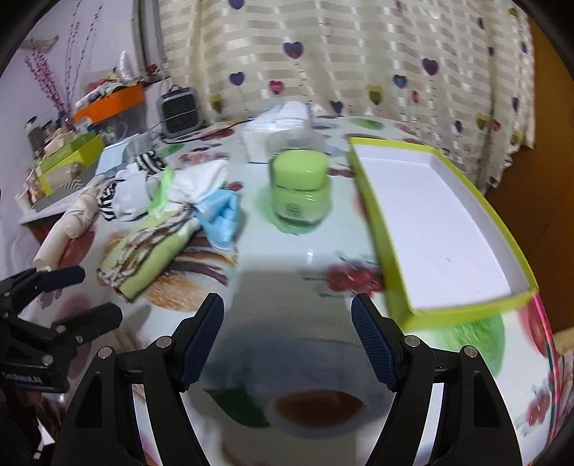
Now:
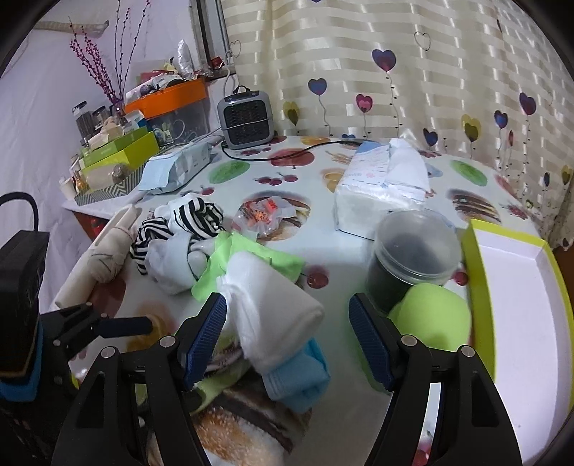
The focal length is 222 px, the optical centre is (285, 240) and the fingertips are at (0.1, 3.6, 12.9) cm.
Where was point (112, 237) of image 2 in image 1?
[83, 199]
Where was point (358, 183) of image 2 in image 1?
[256, 124]
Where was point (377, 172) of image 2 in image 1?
[269, 116]
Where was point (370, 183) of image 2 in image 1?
[264, 122]
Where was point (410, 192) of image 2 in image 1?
[291, 122]
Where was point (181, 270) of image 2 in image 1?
[141, 193]
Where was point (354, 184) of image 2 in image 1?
[254, 125]
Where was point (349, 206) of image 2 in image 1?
[252, 140]
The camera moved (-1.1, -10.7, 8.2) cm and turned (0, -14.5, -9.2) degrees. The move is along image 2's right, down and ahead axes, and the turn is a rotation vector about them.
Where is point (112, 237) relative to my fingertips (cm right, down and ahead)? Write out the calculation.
Same point in image 1: (83, 199)
Lens distortion: too large to triangulate
Estimated depth ≈ 22.6 cm
Right of the camera ≈ -22.7 cm
Down from the camera ≈ -0.4 cm
Offset = (right, down, depth) - fingertips = (-22.7, -0.4, 22.6) - (0.1, 3.6, 12.9) = (-22.8, -4.0, 9.7) cm
Is that point where the fingertips would close? no
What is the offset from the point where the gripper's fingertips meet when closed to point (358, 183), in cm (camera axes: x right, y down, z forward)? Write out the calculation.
Same point in image 1: (256, 124)
Lens distortion: too large to triangulate
Estimated depth ≈ 19.0 cm
Right of the camera ≈ 6.6 cm
Down from the camera ≈ -5.2 cm
Offset = (right, down, depth) - fingertips = (6.6, -5.2, 19.0) - (0.1, 3.6, 12.9) = (6.5, -8.8, 6.1) cm
Is that point where the fingertips would close? no
